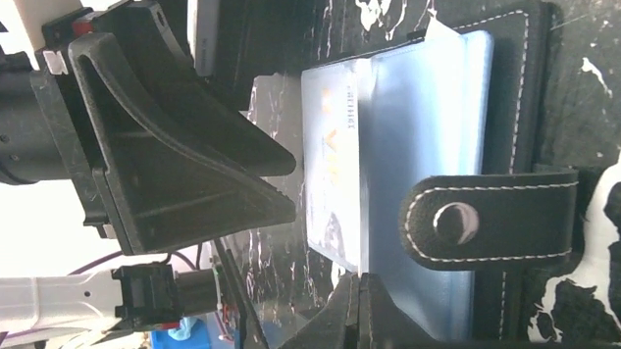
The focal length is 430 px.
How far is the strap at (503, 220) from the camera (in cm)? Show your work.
Actual size ≈ 4.0 cm
Opposite edges: (401, 226), (573, 217)
Size in the image = √((573 - 401)² + (226 - 217)²) = 172 px
Depth = focal length × actual size / size in the image = 430 × 4.0 / 172 = 10.0 cm
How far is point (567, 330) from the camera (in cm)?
11.1
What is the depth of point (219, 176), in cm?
20.7
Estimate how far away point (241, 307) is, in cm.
52.7
